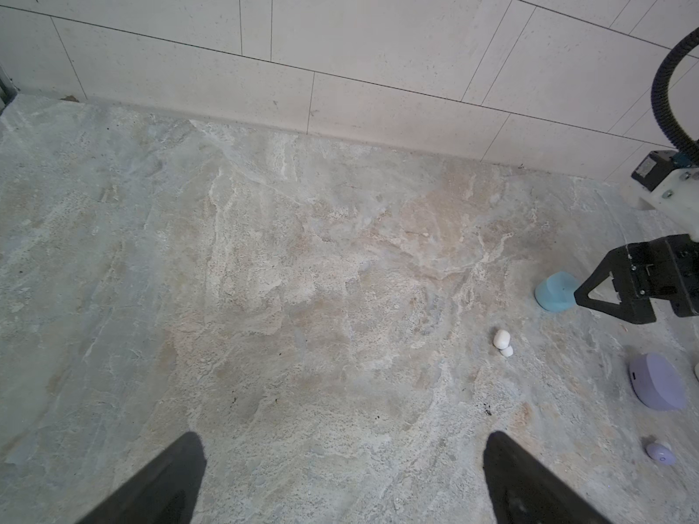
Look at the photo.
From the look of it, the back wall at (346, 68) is 43.3 centimeters from the camera.
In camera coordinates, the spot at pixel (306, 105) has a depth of 46.3 centimeters.
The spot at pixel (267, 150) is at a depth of 41.9 centimeters.
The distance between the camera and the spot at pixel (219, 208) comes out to 34.2 centimeters.
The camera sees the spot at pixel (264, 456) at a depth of 21.9 centimeters.
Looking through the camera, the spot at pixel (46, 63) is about 38.0 centimeters away.
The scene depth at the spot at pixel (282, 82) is 43.4 centimeters.
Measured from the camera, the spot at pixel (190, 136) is 39.8 centimeters away.
